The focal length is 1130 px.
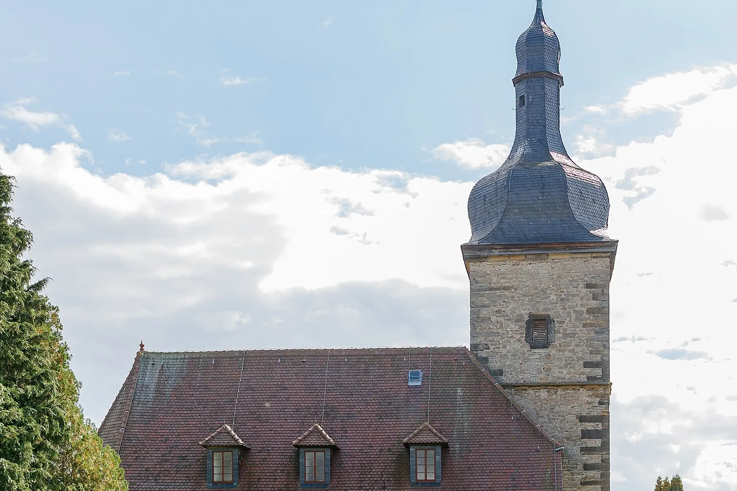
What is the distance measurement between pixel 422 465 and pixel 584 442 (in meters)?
4.60

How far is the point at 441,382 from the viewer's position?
30.5 meters

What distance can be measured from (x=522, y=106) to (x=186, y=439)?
1356 cm

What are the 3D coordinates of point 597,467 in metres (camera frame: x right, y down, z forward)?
(6.04, 5.84, 29.67)

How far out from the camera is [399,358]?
3124 cm

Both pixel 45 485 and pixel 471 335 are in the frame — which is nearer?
pixel 45 485

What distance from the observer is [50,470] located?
2208cm

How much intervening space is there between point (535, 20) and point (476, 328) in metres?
9.73

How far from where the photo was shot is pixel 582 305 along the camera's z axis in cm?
3071

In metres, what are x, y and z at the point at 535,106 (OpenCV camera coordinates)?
(4.86, -4.06, 32.93)

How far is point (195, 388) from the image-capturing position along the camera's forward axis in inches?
1224

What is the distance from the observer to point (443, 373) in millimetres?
30630

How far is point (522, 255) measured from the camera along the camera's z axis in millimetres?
30924

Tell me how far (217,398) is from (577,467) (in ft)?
32.3

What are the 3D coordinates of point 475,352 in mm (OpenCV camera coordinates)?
(2943, 2943, 30892)

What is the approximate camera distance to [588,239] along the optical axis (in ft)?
100

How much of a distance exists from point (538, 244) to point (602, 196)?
2.79 meters

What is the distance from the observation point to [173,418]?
99.6ft

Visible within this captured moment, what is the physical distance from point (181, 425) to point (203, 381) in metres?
1.56
